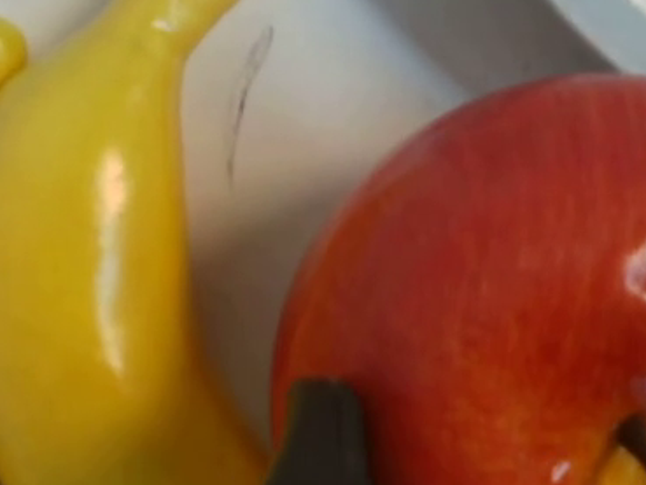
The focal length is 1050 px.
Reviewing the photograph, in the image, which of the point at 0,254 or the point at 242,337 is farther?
the point at 242,337

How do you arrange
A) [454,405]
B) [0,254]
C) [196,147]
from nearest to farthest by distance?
[454,405], [0,254], [196,147]

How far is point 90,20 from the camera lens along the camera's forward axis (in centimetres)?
16.2

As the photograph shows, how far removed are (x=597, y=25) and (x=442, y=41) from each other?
0.073 ft

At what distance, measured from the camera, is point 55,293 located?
0.145 m

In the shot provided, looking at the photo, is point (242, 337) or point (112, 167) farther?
point (242, 337)

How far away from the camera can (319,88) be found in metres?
0.163

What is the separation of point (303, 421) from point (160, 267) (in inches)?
2.29

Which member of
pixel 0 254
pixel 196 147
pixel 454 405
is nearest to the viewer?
pixel 454 405

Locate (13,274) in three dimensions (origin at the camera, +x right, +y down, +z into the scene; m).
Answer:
(-0.043, 0.004, 0.145)

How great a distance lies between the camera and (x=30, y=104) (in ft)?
0.485

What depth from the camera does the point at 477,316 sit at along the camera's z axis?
0.101 m

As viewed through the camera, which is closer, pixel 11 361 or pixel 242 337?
pixel 11 361

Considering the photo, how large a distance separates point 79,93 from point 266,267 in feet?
0.138

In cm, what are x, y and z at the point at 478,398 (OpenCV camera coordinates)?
(1.4, 1.5, 10.0)

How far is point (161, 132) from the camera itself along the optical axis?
152mm

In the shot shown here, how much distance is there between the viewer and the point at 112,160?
0.146 metres

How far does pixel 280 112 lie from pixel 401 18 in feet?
0.076

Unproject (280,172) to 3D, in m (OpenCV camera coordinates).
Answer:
(-0.007, -0.011, 0.166)

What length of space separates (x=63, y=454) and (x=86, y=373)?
1.2cm

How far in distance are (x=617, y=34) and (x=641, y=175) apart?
0.056 metres

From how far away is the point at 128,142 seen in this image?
14.7cm

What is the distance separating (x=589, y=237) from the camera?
10.1 centimetres
